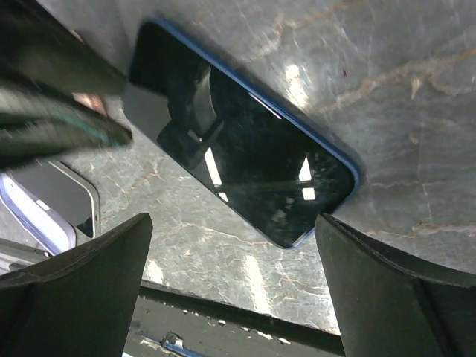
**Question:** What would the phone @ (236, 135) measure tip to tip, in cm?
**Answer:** 15.0

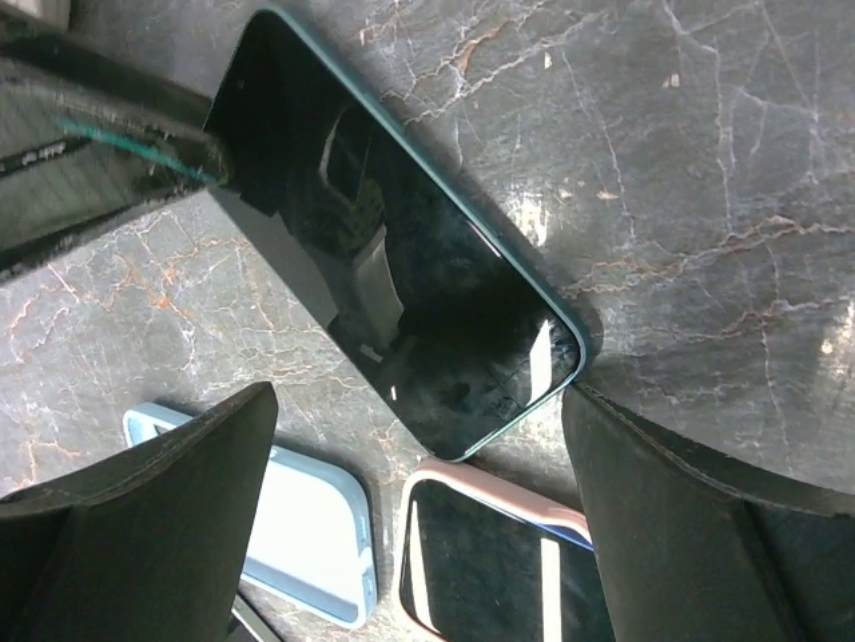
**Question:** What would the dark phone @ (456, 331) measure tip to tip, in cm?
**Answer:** 14.8

